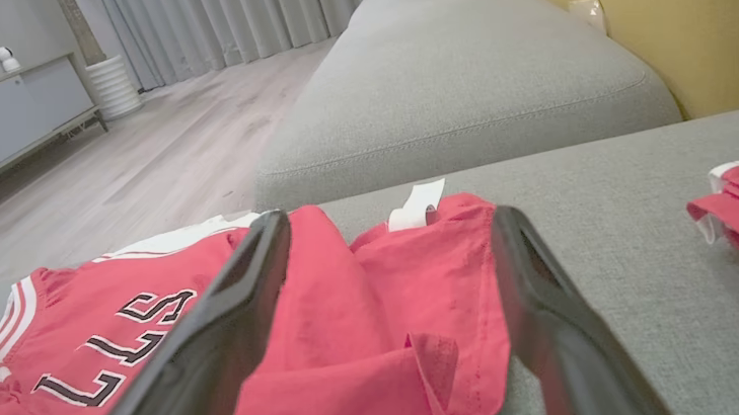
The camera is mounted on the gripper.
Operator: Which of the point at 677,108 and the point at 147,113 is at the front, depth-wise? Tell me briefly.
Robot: The point at 677,108, it seems.
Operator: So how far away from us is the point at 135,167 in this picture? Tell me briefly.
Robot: Somewhere near 214.4 cm.
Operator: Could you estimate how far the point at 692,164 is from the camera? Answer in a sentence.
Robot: The point at 692,164 sits about 31.6 cm away.
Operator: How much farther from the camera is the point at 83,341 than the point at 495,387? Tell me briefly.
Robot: Approximately 12.5 cm.
